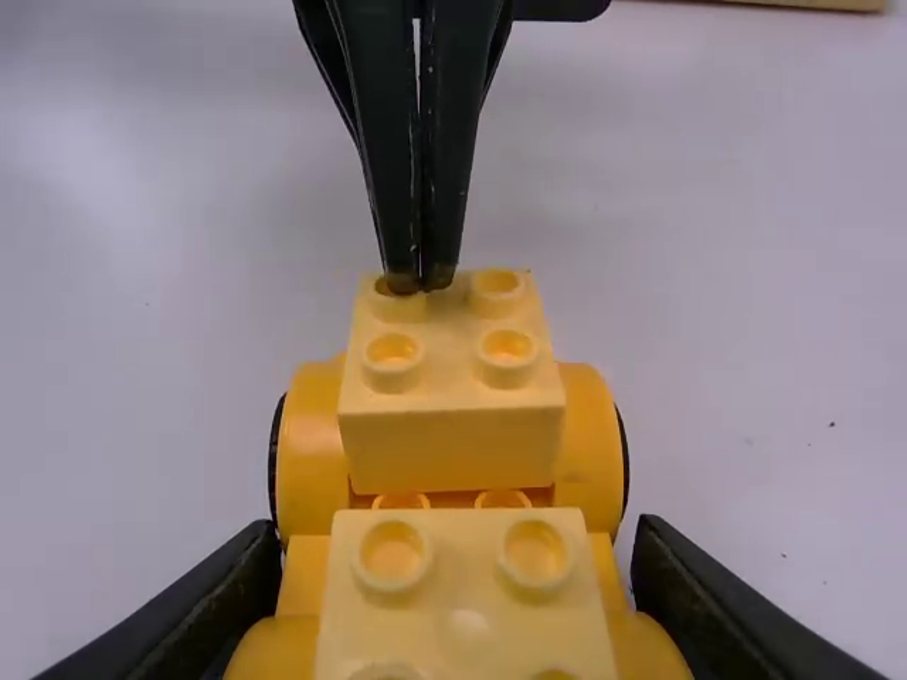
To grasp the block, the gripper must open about 3.2 centimeters.
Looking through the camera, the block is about 7.9 centimeters away.
